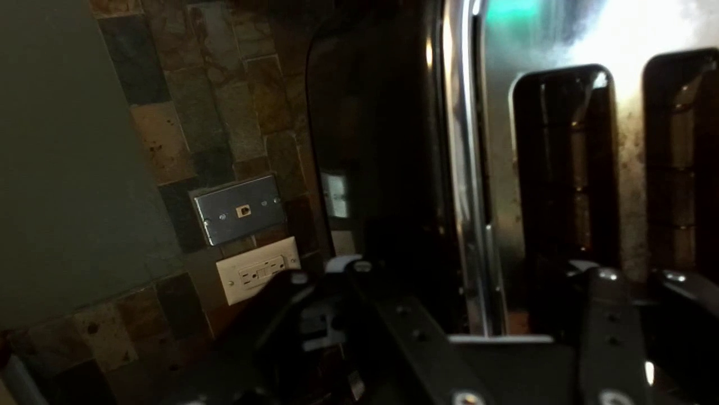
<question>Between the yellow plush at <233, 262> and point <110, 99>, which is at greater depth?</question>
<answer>I'd need a view that shows the yellow plush, and this one doesn't.</answer>
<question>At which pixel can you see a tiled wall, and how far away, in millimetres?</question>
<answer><163, 152>, 527 mm</answer>
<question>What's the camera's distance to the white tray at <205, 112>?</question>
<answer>I can't find the white tray in this picture.</answer>
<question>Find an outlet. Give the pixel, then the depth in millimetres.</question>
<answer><258, 270>, 626 mm</answer>
